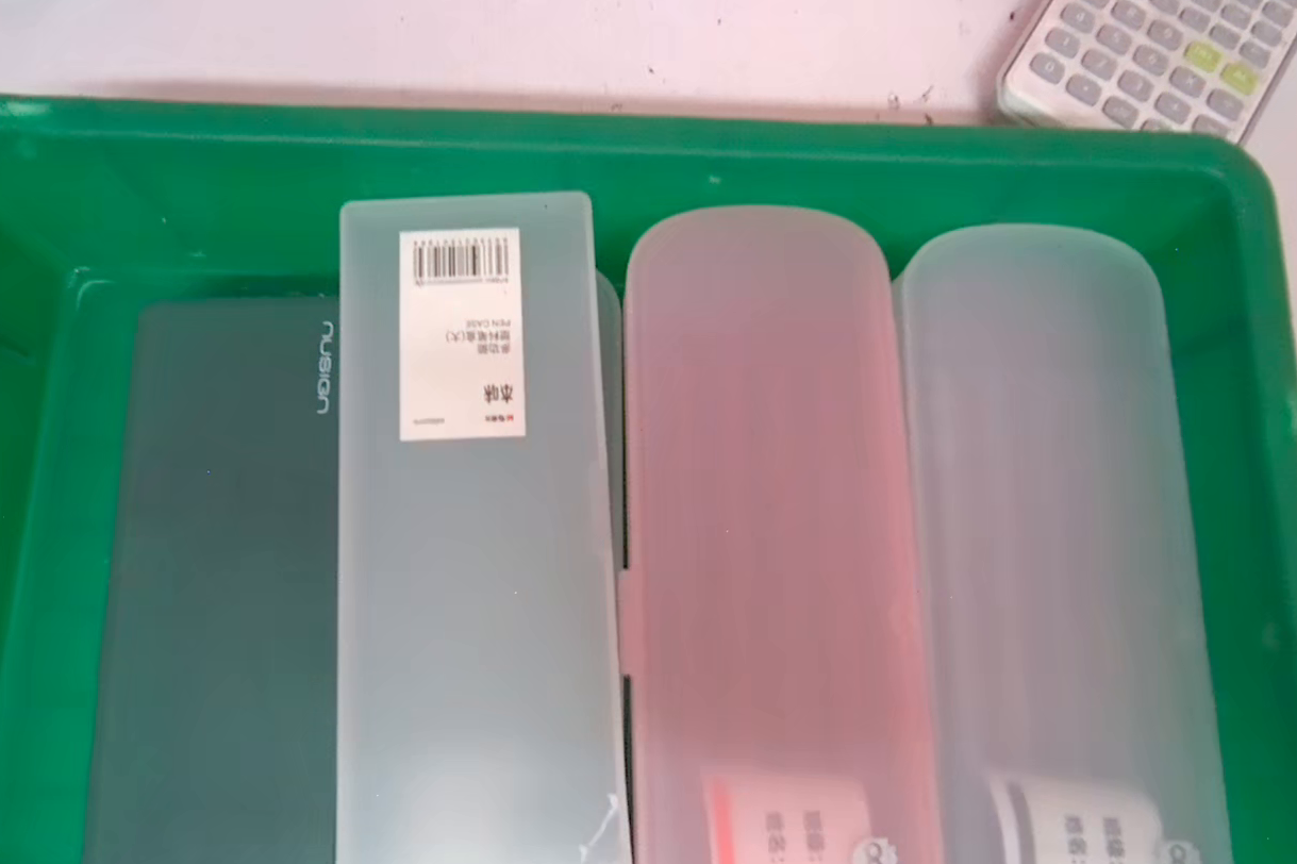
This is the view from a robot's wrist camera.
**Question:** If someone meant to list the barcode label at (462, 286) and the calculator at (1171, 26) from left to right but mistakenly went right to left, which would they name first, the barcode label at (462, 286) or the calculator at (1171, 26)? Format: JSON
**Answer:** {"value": "the calculator"}

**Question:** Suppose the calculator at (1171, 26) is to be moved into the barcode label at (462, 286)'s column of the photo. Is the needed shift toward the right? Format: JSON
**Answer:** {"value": "no"}

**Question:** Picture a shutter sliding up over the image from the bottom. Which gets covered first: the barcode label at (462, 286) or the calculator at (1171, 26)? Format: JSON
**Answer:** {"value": "the barcode label"}

